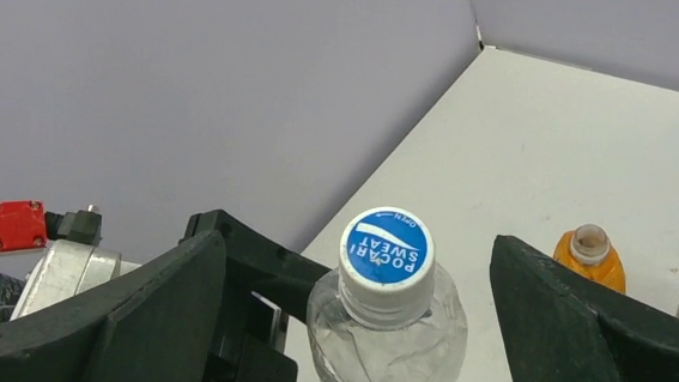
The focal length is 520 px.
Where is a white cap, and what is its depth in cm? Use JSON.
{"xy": [386, 247], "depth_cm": 15.6}
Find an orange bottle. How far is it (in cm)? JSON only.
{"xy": [587, 253], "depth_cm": 43.7}
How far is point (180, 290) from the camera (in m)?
0.112
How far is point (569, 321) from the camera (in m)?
0.091
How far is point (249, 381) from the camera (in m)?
0.249
